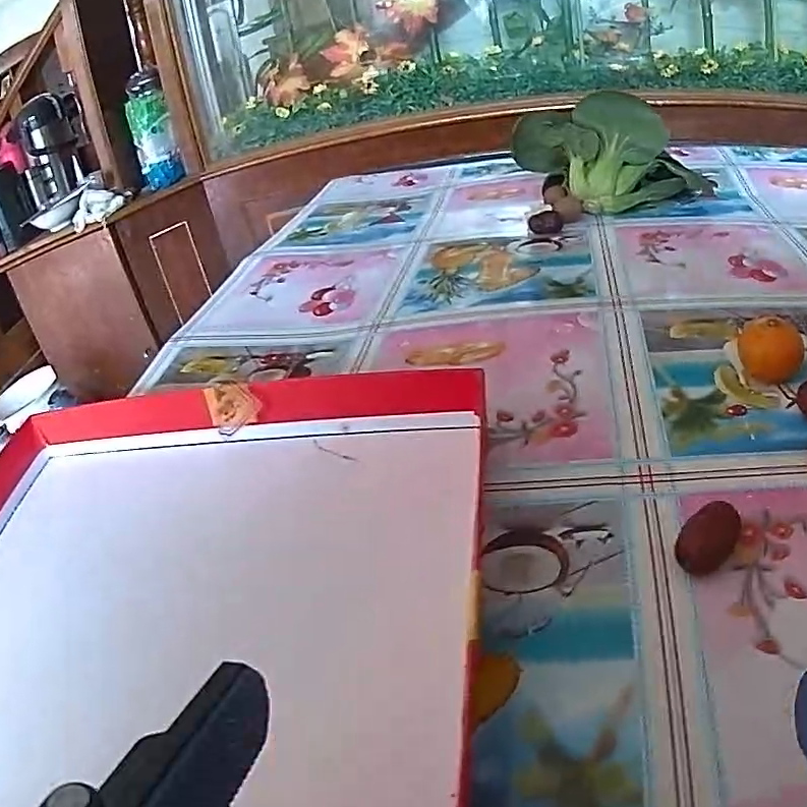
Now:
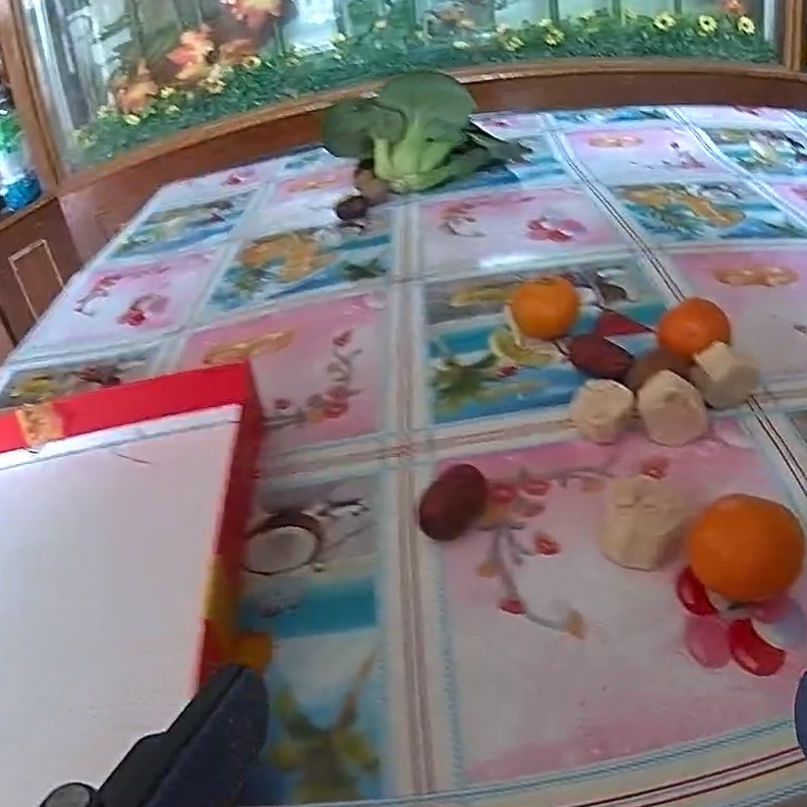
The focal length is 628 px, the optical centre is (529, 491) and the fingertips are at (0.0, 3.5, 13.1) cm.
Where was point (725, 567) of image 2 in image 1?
out of view
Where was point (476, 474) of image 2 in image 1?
[733, 513]
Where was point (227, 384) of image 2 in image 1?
[458, 388]
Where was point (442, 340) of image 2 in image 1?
[665, 370]
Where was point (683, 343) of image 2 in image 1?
out of view
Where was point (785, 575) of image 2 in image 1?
out of view
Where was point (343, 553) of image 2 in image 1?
[591, 579]
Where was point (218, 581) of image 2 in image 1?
[477, 597]
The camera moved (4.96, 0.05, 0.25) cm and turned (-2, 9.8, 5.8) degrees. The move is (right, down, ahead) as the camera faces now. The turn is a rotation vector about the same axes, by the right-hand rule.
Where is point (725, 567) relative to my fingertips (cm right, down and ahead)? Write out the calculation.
Same point in image 1: out of view, so can't triangulate
Depth by eye ≈ 16.5 cm
Right of the camera ≈ 5.4 cm
Down from the camera ≈ 2.1 cm
From the fingertips = (right, down, depth) − fingertips = (5.4, 2.1, 16.5) − (0.0, 3.5, 13.1) = (5.4, -1.4, 3.4) cm
Would closing now pinch that exact spot? no
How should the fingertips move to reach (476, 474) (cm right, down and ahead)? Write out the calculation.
Same point in image 1: (733, 513)
Lens distortion: small
With the camera's turn undone = (733, 513) rotated by (2, -9.8, -5.8) degrees = (620, 476)
Disparity in x = 620 − 476 = 144 px
Pixels from centre = 620 − 529 = 91 px
Depth = (focal length × move right − pixels from centre × move ahead) ÷ disparity = (628 × 4.96 − 91 × 0.25) ÷ 144 = (3114.88 − 22.75) ÷ 144 = 3092.13 ÷ 144 = 21.5 cm
Right of the camera = (x − centre x) × depth ÷ focal length = (476 − 529) × 21.5 ÷ 628 = -1.8 cm
Down from the camera = (y − centre y) × depth ÷ focal length = (474 − 491) × 21.5 ÷ 628 = -0.6 cm
From the fingertips = (right, down, depth) − fingertips = (-1.8, -0.6, 21.5) − (0.0, 3.5, 13.1) = (-1.8, -4.1, 8.4) cm
Would closing now pinch that exact spot? no
